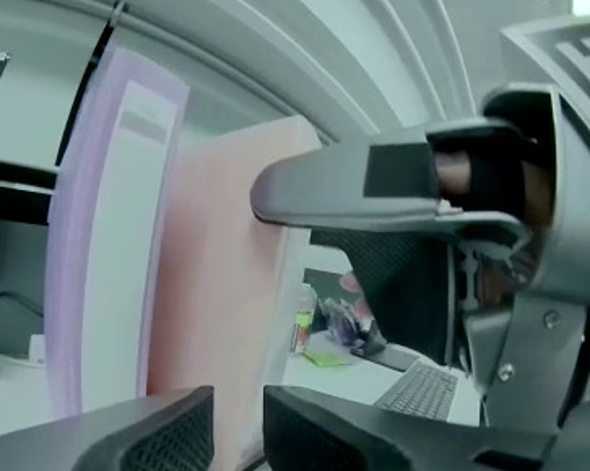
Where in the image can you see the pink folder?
(229,275)

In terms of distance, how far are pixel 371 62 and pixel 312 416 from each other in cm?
147.0

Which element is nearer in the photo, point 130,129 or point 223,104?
point 130,129

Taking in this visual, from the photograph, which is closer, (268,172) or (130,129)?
(130,129)

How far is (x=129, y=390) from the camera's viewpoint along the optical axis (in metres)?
0.076

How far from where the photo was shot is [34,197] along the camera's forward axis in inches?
16.49

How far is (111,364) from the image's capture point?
0.228 feet

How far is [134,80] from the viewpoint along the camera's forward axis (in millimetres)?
75

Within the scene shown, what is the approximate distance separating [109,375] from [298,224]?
0.100 metres

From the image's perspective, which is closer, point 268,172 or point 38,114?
point 268,172

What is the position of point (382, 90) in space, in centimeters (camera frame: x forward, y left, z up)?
(130.0, -50.8, 80.7)

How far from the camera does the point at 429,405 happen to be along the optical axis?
416 mm

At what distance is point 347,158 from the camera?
3.50 inches

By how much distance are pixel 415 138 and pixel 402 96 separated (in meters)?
1.650

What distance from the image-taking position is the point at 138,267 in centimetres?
8.1

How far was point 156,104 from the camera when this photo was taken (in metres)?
0.085

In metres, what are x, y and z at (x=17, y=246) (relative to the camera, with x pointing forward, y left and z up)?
(0.238, 0.436, -0.001)
